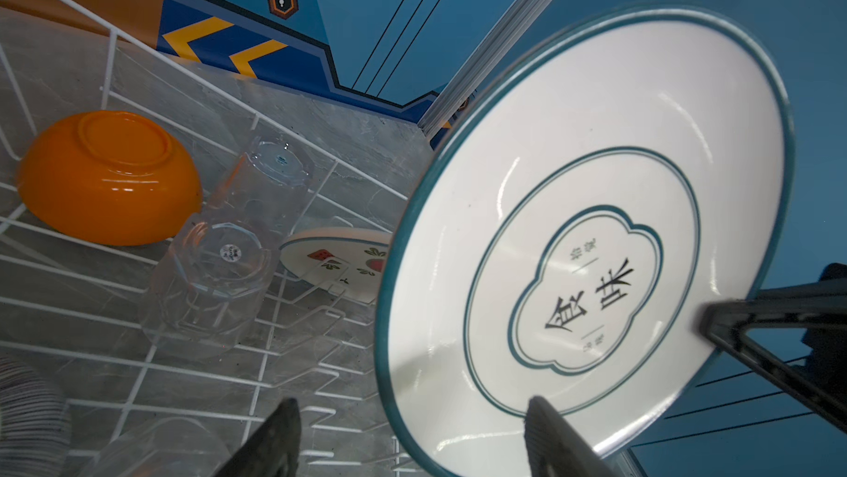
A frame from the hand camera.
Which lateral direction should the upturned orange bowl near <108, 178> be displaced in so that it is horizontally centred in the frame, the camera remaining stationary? right
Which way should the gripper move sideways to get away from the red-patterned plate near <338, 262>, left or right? right
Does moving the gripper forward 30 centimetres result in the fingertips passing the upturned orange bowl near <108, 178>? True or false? True.
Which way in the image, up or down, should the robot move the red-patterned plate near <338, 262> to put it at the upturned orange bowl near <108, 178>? up
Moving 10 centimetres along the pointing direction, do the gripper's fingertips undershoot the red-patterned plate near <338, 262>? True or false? True.
